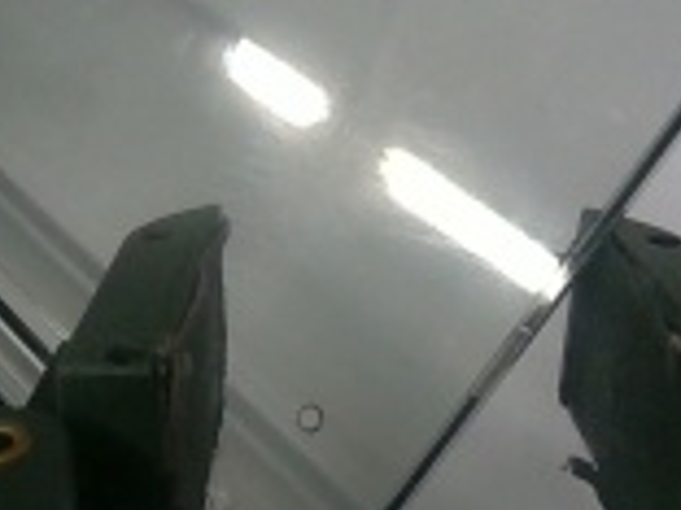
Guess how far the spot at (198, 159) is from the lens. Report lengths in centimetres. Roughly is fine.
19 centimeters
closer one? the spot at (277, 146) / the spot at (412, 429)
the spot at (412, 429)
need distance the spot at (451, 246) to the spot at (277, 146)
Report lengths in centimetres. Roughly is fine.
4 centimeters
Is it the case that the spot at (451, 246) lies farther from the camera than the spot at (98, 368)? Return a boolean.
true
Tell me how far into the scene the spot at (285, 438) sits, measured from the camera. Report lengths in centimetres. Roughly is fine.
16 centimeters
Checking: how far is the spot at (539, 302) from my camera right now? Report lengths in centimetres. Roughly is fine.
16 centimeters
